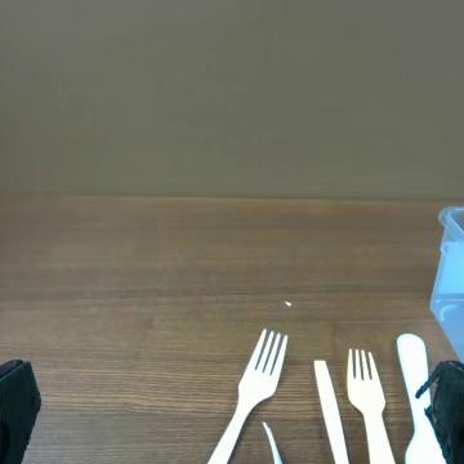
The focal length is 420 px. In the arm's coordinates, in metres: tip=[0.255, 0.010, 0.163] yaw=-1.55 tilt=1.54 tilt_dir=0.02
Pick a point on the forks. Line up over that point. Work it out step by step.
Forks: pixel (263, 375)
Spot straight below the gripper: below the picture
Gap right in the picture ≈ 0.022 m
Gap up in the picture ≈ 0.165 m
Picture right, in the arm's axes = (cos(yaw), sin(yaw)) = (cos(-1.55), sin(-1.55)) = (0.021, -1.000)
Picture up, in the arm's axes = (-sin(yaw), cos(yaw)) = (1.000, 0.021)
Move = gap right × picture right + gap up × picture up = 0.022 × (0.021, -1.000) + 0.165 × (1.000, 0.021) = (0.165, -0.019) m
Target = tip + move = (0.255, 0.010) + (0.165, -0.019) = (0.420, -0.009) m
Length of the move = √(0.165² + (-0.019)²) = 0.166 m
Lined up before moving (within 0.02 m)? 0.166 ≥ 0.02, so no
